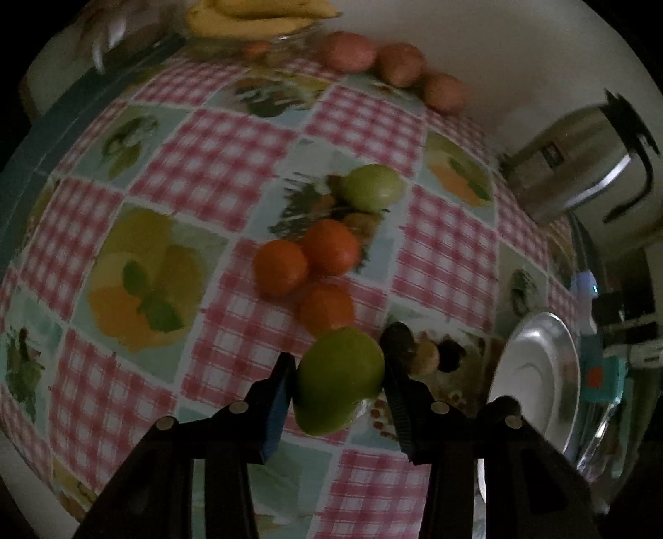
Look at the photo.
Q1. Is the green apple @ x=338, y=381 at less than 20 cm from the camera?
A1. yes

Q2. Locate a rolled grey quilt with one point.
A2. I can't tell, because I don't see any rolled grey quilt.

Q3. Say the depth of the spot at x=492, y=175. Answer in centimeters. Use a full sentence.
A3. The picture puts the spot at x=492, y=175 at a depth of 28.6 cm.

